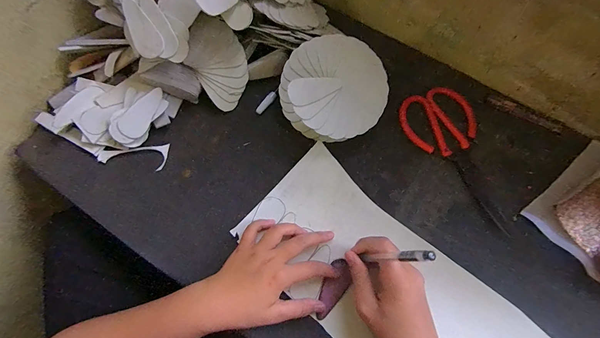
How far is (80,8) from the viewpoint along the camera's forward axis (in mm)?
364

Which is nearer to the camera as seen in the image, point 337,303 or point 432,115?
point 337,303

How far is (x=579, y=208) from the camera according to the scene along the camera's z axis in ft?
1.232

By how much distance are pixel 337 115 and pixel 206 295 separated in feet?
0.821

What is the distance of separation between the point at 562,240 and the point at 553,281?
0.165 feet

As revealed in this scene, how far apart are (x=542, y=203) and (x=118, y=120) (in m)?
0.535

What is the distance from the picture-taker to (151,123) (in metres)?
0.373

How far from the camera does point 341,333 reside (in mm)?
329

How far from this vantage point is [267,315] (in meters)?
0.304

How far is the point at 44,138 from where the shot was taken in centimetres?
37.9

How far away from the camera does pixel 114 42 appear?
39.1 centimetres

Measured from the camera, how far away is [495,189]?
388mm

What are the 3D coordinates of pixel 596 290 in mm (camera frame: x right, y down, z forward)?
(338, 139, 351)

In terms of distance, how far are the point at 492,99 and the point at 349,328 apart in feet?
1.194

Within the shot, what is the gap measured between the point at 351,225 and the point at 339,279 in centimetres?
6.5

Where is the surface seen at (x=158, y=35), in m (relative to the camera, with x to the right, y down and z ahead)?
(-0.157, -0.147, 0.326)

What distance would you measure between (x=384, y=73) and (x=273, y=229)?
0.241m

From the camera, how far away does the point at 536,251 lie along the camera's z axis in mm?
366

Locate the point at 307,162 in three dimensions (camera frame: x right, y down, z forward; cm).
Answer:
(0.9, -0.8, 38.3)

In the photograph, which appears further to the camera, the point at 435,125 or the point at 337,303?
the point at 435,125

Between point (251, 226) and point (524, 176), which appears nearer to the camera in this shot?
point (251, 226)
